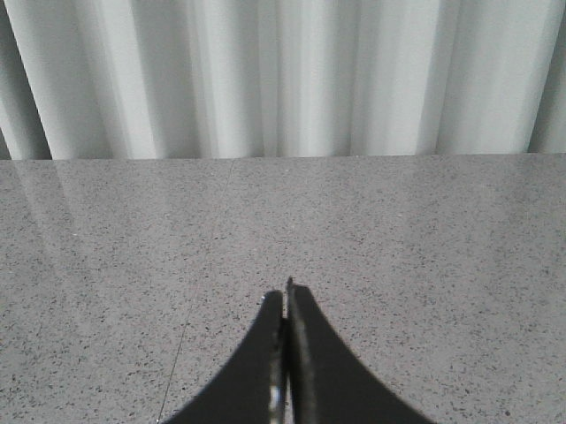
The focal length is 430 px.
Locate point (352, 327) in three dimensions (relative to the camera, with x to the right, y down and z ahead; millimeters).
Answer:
(61, 105, 367)

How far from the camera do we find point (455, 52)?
2.033 feet

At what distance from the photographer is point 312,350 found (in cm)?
8.2

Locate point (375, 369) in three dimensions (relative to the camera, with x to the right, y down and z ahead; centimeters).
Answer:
(7.2, 12.6, 33.0)

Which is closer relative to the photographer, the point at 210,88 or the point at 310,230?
the point at 310,230

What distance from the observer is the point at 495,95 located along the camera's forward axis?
63.2 cm

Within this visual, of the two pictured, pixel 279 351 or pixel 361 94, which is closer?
pixel 279 351

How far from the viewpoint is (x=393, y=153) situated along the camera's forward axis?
67.9 cm

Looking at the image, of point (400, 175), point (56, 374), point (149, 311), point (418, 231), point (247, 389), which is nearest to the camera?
point (247, 389)

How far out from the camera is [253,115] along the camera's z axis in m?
0.65

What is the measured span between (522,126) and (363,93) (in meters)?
0.24

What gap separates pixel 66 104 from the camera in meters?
0.64

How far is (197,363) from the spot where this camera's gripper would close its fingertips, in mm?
249

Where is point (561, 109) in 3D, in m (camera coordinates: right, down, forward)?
(0.413, -0.135, 0.646)

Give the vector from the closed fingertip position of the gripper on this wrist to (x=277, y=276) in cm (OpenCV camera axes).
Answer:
(-0.6, 4.1, 30.8)

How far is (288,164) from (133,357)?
36.5 cm

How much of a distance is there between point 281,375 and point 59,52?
0.65m

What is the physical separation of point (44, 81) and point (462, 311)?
602 millimetres

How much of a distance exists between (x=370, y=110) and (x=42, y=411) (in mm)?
544

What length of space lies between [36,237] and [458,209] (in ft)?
1.60

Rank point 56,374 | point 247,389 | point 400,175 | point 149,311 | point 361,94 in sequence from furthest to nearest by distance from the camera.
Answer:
point 361,94
point 400,175
point 149,311
point 56,374
point 247,389

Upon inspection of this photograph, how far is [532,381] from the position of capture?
0.32m

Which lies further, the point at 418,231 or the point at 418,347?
the point at 418,231

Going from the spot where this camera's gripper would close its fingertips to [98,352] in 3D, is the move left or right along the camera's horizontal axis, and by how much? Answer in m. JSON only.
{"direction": "left", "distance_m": 0.148}

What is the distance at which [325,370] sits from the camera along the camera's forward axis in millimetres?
75

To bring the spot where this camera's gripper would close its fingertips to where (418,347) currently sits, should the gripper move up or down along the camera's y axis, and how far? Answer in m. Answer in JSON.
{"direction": "down", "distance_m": 0.084}

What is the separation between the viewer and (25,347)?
0.35 meters
